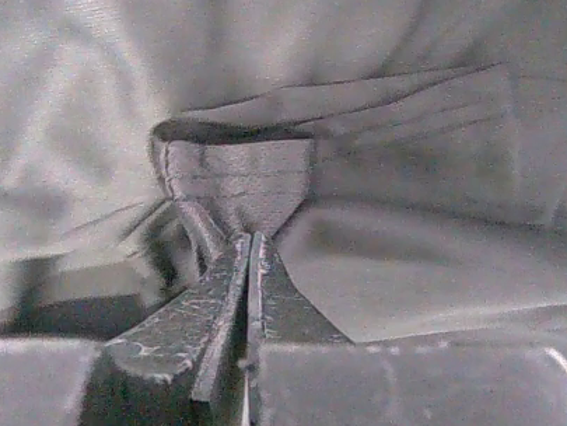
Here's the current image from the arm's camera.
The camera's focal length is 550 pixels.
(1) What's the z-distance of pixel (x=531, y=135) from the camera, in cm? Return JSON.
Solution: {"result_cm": 20.6}
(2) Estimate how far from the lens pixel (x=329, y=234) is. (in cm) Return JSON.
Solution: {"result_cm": 20.2}
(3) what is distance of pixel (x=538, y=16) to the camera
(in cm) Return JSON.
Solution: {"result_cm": 18.9}
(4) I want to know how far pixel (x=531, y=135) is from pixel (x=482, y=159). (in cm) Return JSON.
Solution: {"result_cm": 2.2}
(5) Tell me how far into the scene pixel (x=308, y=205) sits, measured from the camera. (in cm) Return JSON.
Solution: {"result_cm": 19.7}
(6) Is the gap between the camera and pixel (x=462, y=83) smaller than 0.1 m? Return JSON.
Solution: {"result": false}
